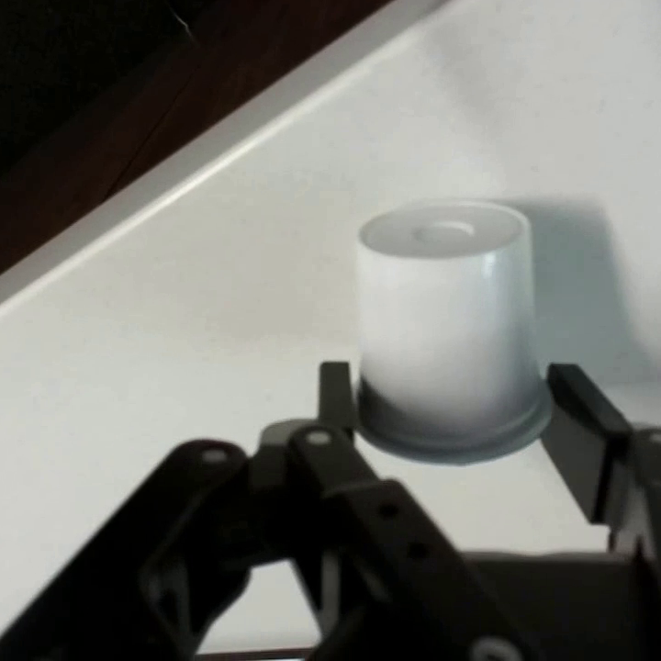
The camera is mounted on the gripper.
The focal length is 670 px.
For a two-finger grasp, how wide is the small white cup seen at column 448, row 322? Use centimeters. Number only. 3.9
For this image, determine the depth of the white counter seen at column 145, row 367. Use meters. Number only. 0.202
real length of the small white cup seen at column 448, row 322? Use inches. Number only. 2.4
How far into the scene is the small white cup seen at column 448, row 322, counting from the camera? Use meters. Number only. 0.139
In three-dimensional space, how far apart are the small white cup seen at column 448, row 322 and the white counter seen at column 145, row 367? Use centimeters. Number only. 10.2
